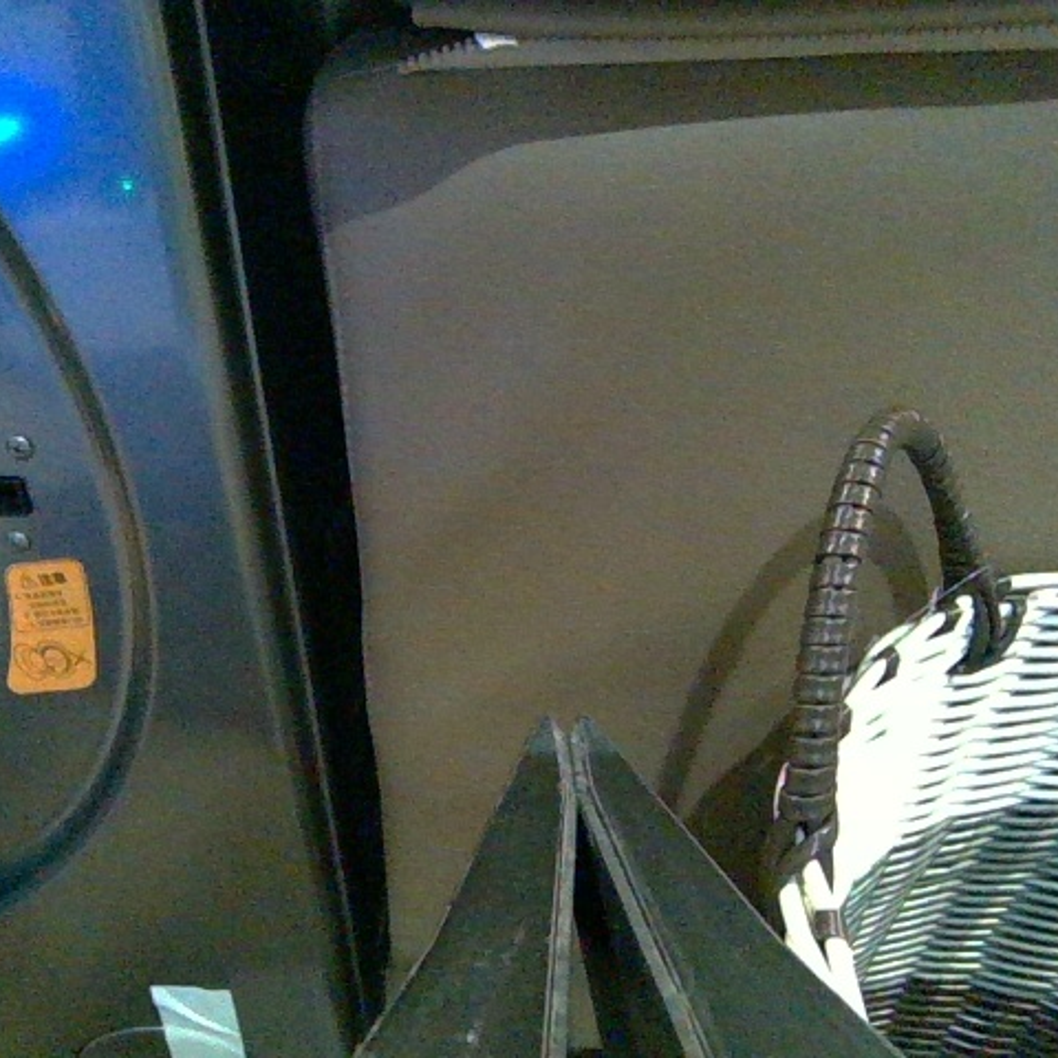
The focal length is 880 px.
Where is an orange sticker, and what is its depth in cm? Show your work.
Location: (47, 624)
Edges: (10, 627), (94, 625)
Size in pixels = √((94 - 10)² + (627 - 625)²) = 84 px
Physical size ≈ 3.5 cm
Distance from the camera = focal length × physical size / size in pixels = 880 × 3.5 / 84 = 36.7 cm
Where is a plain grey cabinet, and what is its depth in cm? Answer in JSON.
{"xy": [649, 397], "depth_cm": 29.8}
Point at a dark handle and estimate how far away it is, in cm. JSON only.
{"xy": [849, 594], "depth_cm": 20.6}
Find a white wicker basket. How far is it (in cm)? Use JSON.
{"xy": [1021, 772], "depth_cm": 37.1}
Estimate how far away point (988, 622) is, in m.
0.300
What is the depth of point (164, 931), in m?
0.427
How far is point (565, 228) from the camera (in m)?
0.272
